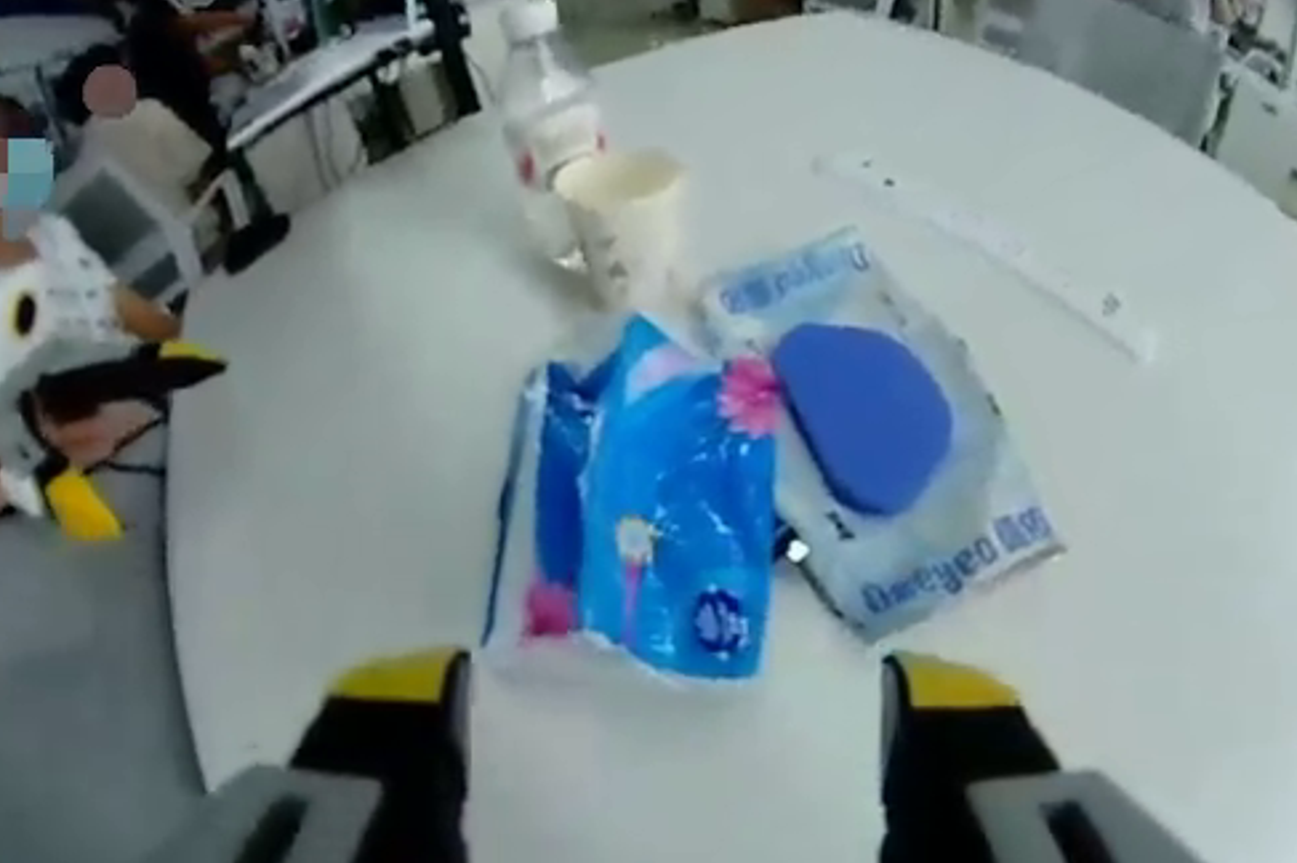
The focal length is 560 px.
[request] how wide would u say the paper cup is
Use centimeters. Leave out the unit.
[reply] 5.3
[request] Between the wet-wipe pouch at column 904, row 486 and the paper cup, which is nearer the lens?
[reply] wet-wipe pouch
